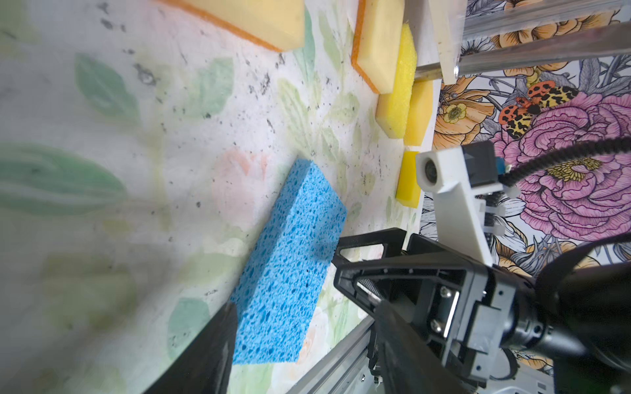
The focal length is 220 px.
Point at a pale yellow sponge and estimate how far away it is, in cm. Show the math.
Location: (421, 103)
Opposite edges: (415, 145), (426, 80)
Span in the image = sqrt((426 - 415)^2 + (145 - 80)^2) = 66 px
True span: about 10.6 cm
Distance = focal length * true span / span in the image = 220 * 10.6 / 66 = 35.3 cm
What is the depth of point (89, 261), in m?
0.08
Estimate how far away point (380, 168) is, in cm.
30.9
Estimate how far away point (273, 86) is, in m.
0.14
